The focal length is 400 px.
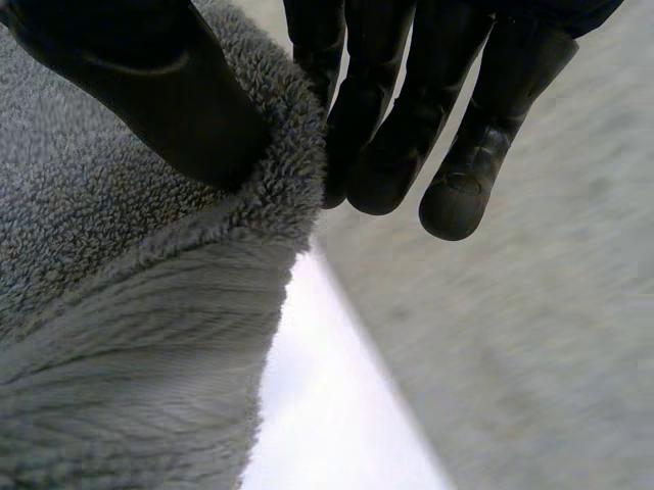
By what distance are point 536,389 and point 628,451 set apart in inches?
4.56

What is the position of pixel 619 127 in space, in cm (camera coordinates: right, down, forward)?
(37.4, -14.5, 50.2)

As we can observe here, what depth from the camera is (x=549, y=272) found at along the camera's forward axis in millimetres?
540

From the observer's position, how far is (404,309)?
0.643m

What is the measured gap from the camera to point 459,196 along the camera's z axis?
10.6 centimetres

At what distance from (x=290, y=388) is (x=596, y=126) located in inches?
19.95

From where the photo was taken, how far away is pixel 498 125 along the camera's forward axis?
113 millimetres

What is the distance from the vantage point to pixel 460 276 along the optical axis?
0.599 meters

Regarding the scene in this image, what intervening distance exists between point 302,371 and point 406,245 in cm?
26.2

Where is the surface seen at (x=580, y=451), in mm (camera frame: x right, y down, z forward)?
(335, 274, 519)

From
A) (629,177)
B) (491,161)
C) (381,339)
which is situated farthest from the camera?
(381,339)

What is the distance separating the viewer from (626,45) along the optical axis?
1.637 ft

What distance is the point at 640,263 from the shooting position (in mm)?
491

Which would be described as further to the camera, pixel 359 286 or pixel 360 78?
pixel 359 286

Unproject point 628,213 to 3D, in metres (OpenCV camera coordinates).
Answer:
(0.381, -0.035, 0.497)

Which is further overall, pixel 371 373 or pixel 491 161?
pixel 371 373

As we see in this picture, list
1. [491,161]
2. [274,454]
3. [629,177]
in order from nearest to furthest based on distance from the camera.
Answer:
[491,161], [274,454], [629,177]

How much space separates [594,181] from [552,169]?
0.168 ft

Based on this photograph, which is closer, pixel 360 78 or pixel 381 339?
pixel 360 78

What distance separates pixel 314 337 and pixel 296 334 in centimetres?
3.6

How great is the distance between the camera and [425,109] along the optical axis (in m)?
0.117

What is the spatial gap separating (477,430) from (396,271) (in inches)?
10.28

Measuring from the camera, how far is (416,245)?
2.081ft
